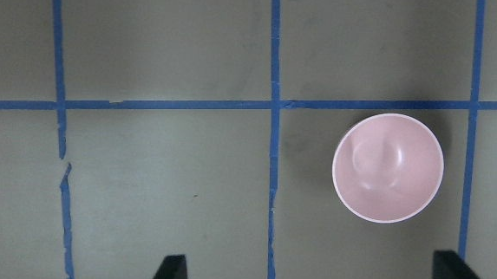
Measured sideways from the fingers, the position of the bowl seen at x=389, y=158 is 11.7 cm to the right.
From the lens, the bowl is about 47.7 cm away.
